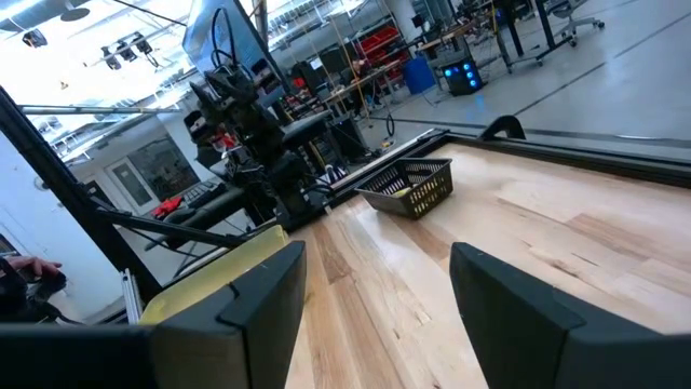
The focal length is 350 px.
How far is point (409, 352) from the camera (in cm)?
31.9
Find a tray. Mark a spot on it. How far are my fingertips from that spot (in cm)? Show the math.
Where the fingertips would meet: at (379, 254), depth: about 10.9 cm
Tray: at (216, 276), depth: about 62.3 cm
Forward = object depth - fingertip depth = 62.3 - 10.9 = 51.4 cm
Right of the fingertips: about -24.1 cm
Down from the fingertips: about 12.6 cm
Straight-line distance = sqrt(forward^2 + right^2 + down^2) = sqrt(51.4^2 + (-24.1)^2 + 12.6^2) = 58.2 cm
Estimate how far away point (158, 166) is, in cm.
501.4
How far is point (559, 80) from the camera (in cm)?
349.9
